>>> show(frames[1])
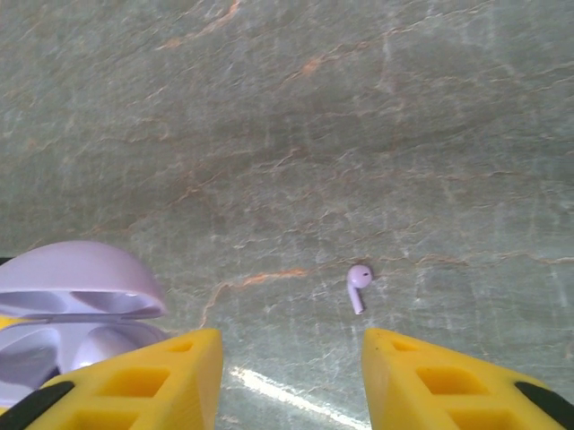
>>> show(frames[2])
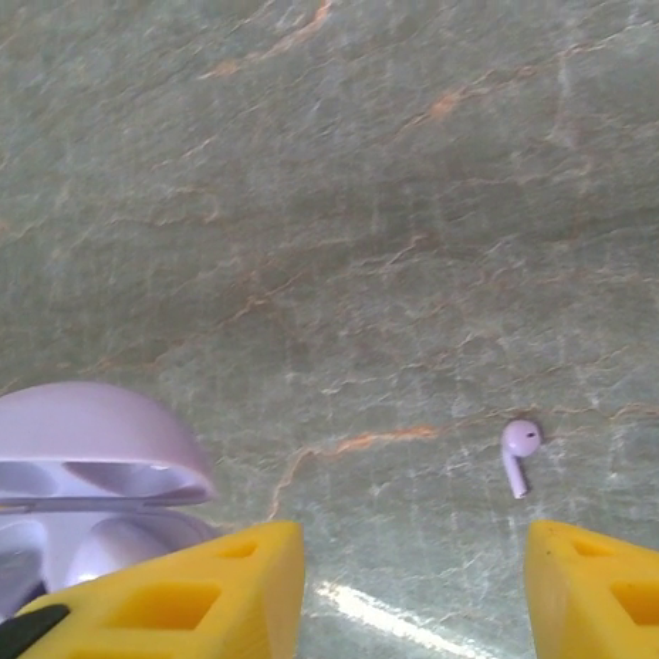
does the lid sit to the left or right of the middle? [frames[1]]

left

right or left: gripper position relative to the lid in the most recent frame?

right

